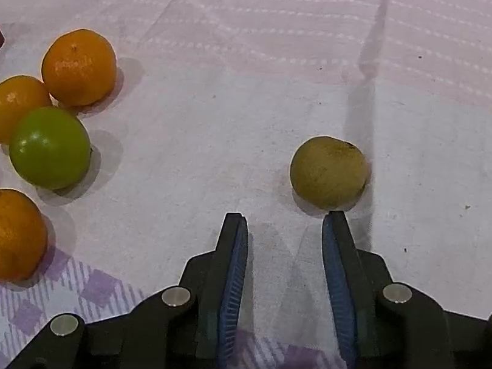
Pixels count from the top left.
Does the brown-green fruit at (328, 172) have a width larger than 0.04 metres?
no
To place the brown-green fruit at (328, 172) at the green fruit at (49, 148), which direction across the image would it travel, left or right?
left
